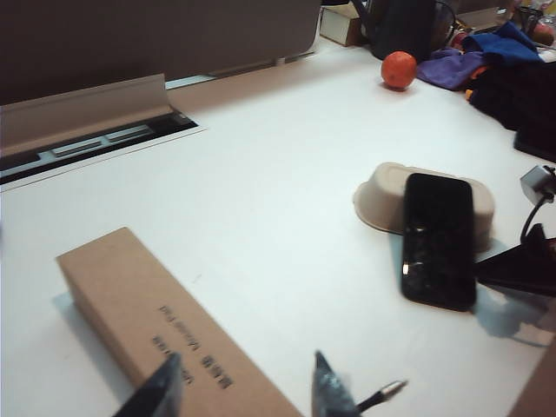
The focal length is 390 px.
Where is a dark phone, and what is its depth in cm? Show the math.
Pixel: (437, 258)
Endpoints: (403, 242), (473, 242)
Span in pixels = 473 − 403 = 70 px
Real span ≈ 8.0 cm
Distance from the camera = focal length × real span ÷ span in pixels = 390 × 8.0 ÷ 70 = 44.6 cm
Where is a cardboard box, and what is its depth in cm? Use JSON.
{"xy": [143, 314], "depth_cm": 31.1}
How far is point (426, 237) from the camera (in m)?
0.463
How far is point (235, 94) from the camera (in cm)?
79.9
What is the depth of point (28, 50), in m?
0.558
